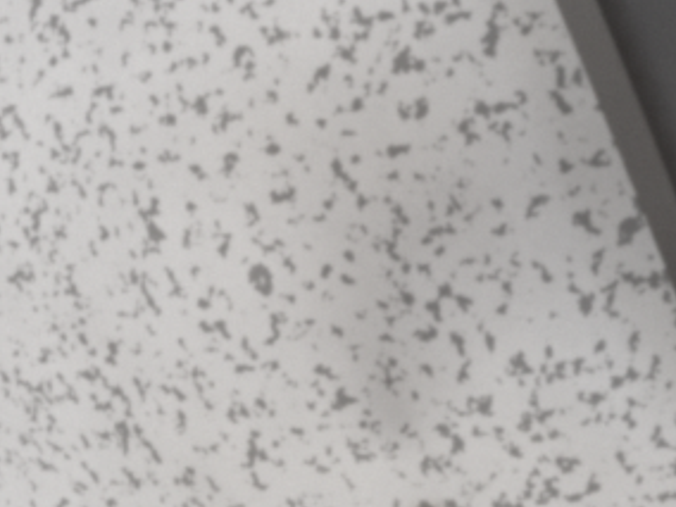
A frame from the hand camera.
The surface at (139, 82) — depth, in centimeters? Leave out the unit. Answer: 15.1
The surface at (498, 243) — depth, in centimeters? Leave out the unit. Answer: 13.6
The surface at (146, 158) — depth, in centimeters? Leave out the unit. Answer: 15.4
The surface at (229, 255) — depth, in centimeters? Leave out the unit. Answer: 15.3
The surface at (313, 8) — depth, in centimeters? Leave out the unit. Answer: 13.7
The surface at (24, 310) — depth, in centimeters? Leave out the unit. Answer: 17.3
